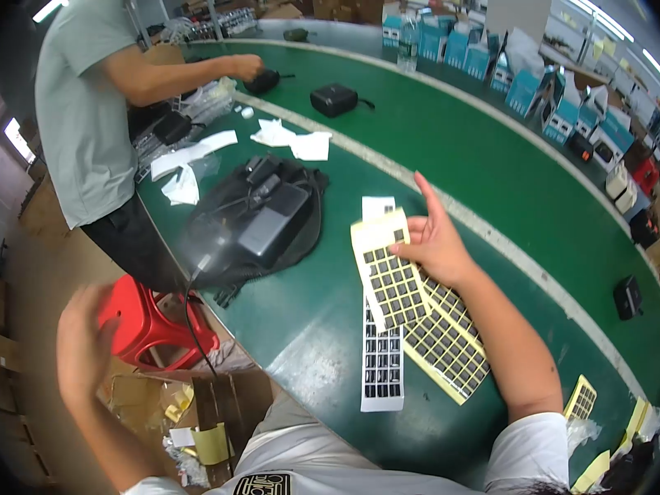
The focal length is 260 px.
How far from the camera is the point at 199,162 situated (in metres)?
0.527

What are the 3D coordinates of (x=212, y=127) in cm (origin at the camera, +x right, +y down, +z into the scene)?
(-32.4, -33.2, 59.3)

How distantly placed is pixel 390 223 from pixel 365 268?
0.089 m

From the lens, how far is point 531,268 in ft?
1.185

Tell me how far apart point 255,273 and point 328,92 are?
1.516ft

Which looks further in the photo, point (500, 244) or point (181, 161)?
point (181, 161)

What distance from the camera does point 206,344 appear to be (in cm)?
98.4

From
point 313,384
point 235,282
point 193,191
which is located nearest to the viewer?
point 313,384

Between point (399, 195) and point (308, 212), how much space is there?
163 mm

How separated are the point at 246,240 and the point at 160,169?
401mm

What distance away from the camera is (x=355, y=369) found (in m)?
0.323

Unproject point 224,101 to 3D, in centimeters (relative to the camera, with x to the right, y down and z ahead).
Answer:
(-31.9, -43.9, 62.6)

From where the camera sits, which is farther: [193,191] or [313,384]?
[193,191]

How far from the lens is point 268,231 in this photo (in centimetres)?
36.6

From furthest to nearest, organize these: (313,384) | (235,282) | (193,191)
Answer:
1. (193,191)
2. (235,282)
3. (313,384)

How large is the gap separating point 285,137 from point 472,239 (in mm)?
442

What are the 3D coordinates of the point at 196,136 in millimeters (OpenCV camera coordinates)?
(-361, -301, 573)

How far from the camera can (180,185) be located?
0.498 m

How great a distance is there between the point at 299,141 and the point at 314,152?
5.1 centimetres

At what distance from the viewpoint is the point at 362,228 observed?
0.397m

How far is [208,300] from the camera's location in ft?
1.232

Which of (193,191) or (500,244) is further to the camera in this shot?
(193,191)

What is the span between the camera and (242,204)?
1.395 feet
